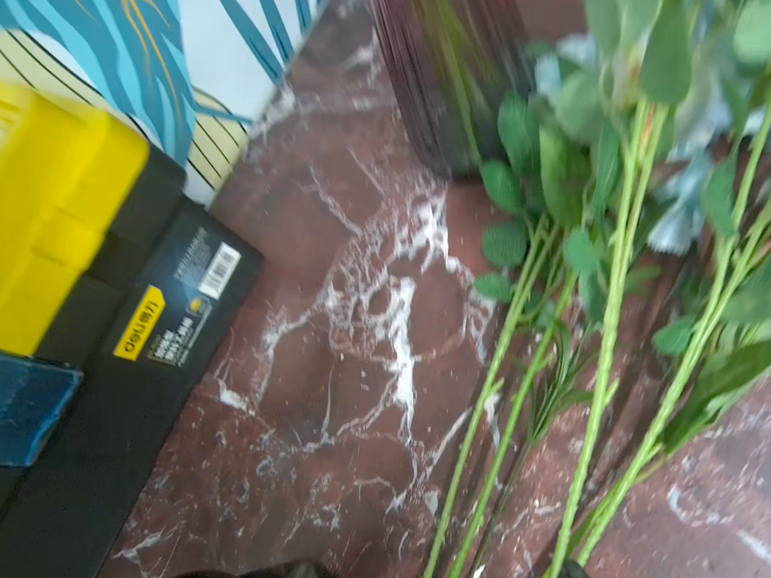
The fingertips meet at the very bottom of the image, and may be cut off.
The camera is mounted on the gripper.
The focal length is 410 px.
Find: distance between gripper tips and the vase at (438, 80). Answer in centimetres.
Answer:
~26.2 cm
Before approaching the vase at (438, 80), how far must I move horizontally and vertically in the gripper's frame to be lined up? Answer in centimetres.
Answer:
right: 0.3 cm, up: 11.3 cm
